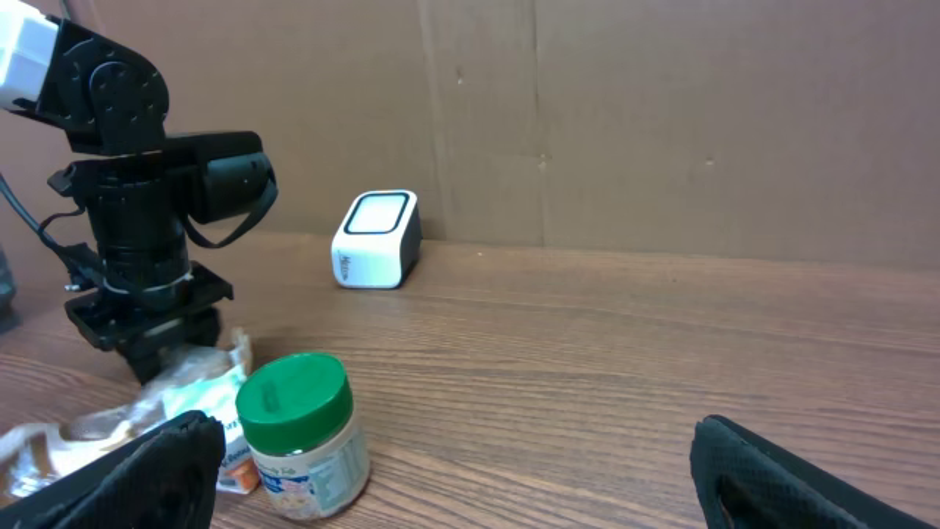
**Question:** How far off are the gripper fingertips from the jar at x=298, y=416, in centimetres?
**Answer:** about 19.5 cm

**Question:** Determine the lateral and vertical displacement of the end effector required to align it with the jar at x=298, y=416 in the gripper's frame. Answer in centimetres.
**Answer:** left: 9.2 cm, down: 11.4 cm

